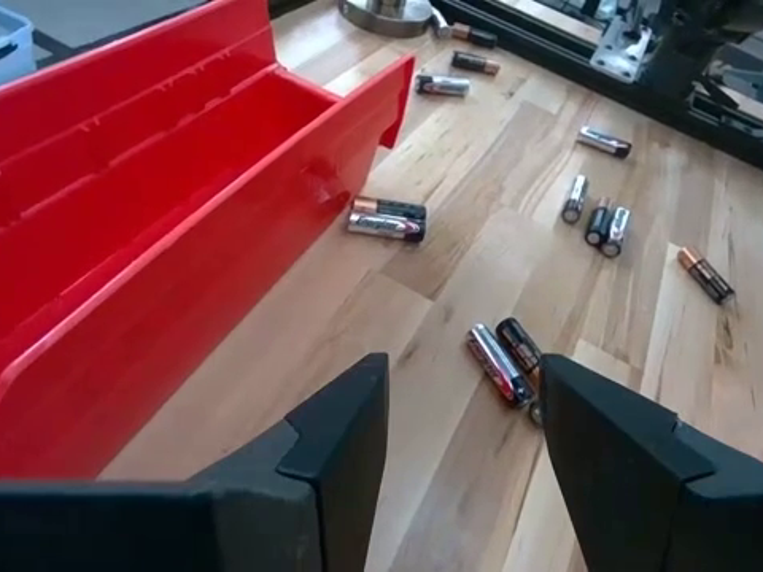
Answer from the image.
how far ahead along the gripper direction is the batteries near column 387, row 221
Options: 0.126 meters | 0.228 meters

0.228 meters

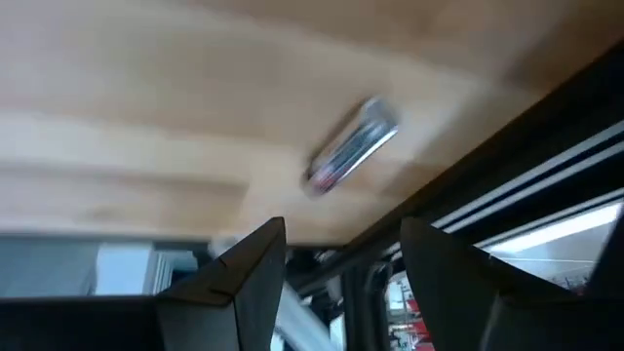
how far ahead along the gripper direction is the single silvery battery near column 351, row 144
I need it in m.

0.025 meters.

